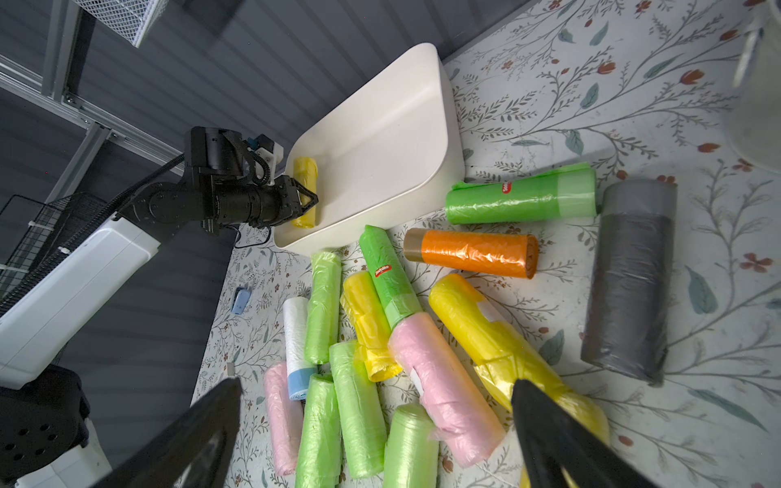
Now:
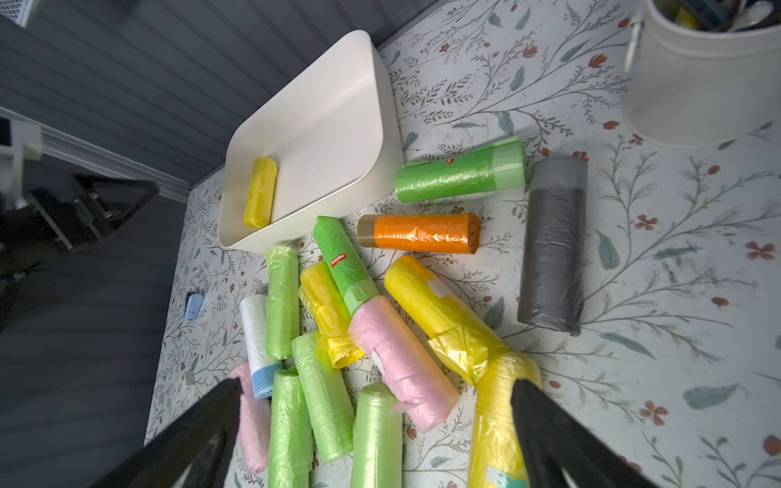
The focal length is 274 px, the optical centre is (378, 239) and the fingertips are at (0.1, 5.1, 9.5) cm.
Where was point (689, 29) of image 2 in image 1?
out of view
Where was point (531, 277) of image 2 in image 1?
[600, 311]
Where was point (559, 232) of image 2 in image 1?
[638, 263]
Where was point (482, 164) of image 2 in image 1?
[545, 191]
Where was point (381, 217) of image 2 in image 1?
[430, 232]
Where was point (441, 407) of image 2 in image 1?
[485, 443]
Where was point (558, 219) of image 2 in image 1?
[638, 249]
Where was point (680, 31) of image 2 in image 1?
out of view
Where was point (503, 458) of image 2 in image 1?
out of view
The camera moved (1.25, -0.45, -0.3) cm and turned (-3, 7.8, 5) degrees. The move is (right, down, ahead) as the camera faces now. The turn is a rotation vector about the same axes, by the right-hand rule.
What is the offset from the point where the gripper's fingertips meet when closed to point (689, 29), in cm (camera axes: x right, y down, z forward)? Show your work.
Match in image 1: out of view, so can't triangulate
Depth by eye ≈ 16.6 cm
Right of the camera ≈ 18.9 cm
Down from the camera ≈ -11.8 cm
From the fingertips = (right, down, depth) - fingertips = (18.9, -11.8, 16.6) - (0.1, 5.1, 9.5) = (18.8, -16.9, 7.1) cm
If I closed now, would that point be between the fingertips? no
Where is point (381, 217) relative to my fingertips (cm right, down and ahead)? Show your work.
Match in image 1: (430, 232)
Lens distortion: small
Without the rotation = (430, 232) rotated by (3, -7.8, -5) degrees = (391, 215)
Shift in x = 391 - 381 = 10 px
Pixels from centre = 391 - 378 = 13 px
Depth = (focal length × move right - pixels from centre × move ahead) / shift = (274 × 1.25 - 13 × (-0.3)) / 10 = (342.5 - (-3.9)) / 10 = 346.4 / 10 = 34.6 cm
Right of the camera ≈ 0.4 cm
Down from the camera ≈ -2.6 cm
From the fingertips = (right, down, depth) - fingertips = (0.4, -2.6, 34.6) - (0.1, 5.1, 9.5) = (0.3, -7.7, 25.1) cm
If I closed now, would that point be between the fingertips? no
